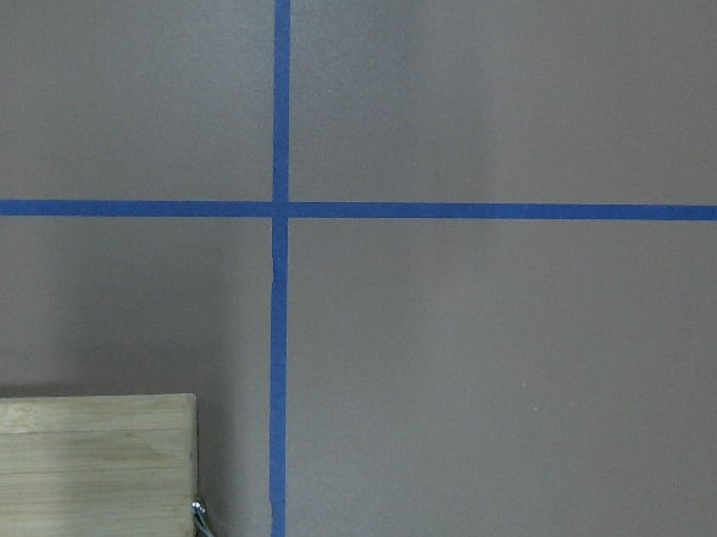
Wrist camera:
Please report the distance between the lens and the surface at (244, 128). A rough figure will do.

About 36 cm.

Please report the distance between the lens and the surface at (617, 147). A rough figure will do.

About 38 cm.

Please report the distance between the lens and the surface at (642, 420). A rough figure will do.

About 37 cm.

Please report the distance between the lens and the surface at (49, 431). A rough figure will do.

About 33 cm.

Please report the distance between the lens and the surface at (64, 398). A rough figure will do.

About 33 cm.

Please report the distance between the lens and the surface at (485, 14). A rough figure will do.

About 38 cm.

